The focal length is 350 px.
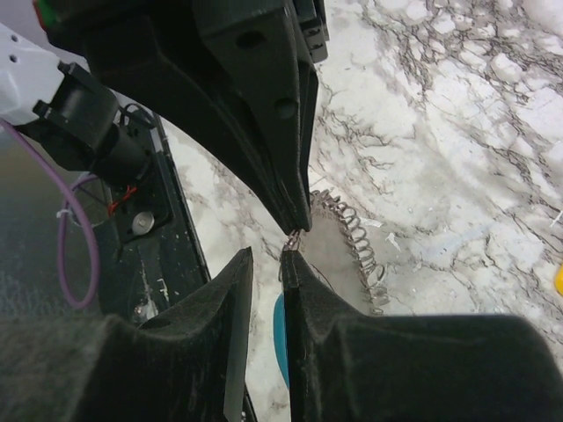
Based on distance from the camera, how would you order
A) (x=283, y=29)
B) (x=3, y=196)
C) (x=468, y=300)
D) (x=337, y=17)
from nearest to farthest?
(x=283, y=29)
(x=468, y=300)
(x=337, y=17)
(x=3, y=196)

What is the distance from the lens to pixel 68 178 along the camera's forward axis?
48.6cm

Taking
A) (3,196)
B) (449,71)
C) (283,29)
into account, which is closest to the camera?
(283,29)

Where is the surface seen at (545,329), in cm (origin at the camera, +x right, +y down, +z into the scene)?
(19.3, 8.6, 25.2)

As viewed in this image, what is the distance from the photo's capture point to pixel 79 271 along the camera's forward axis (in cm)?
41.1

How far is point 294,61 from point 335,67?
35.2 centimetres

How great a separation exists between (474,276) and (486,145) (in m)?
0.126

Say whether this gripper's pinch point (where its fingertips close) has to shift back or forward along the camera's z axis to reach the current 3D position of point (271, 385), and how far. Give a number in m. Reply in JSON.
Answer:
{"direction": "forward", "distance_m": 0.146}

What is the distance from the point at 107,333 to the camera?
0.033 m

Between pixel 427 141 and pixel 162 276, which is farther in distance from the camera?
pixel 162 276

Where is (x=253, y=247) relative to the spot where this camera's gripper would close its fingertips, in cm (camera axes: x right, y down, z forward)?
(-2.3, 1.7, 20.5)

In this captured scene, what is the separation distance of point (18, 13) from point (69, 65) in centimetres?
31.0

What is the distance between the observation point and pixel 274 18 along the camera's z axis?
3.12 inches

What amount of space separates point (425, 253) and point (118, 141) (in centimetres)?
34.4

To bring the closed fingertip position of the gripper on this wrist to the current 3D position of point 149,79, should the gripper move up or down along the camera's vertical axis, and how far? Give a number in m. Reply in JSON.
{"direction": "up", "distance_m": 0.053}

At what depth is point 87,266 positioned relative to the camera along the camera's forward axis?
41.0 centimetres

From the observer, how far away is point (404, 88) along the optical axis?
375 millimetres

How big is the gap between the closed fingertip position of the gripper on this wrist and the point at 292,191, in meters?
0.030

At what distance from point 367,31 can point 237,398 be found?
0.446 meters

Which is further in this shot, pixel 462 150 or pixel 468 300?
pixel 462 150

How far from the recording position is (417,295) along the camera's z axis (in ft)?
0.945

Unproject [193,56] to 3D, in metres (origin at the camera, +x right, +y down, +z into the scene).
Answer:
(-0.026, -0.045, 0.099)

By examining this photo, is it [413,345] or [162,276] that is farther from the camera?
[162,276]

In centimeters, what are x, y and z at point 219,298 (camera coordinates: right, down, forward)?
(-1.7, 2.2, 9.0)

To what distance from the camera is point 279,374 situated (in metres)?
0.297

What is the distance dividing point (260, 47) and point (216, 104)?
2.8cm

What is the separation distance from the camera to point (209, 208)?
39.1 centimetres
